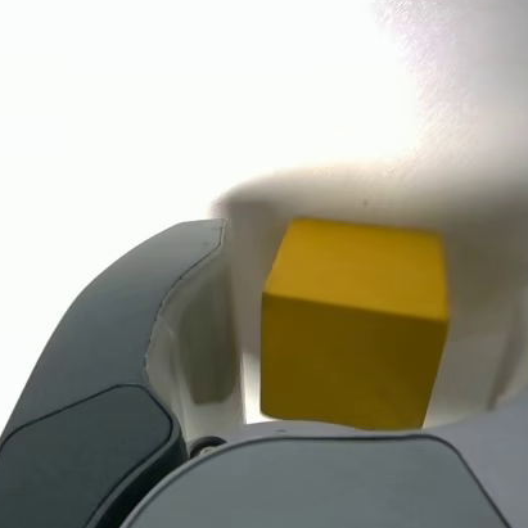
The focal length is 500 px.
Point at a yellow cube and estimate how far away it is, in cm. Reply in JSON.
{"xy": [355, 298], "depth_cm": 10.8}
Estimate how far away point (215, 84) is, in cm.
13.0
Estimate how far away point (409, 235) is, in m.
0.131
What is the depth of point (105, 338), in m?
0.084
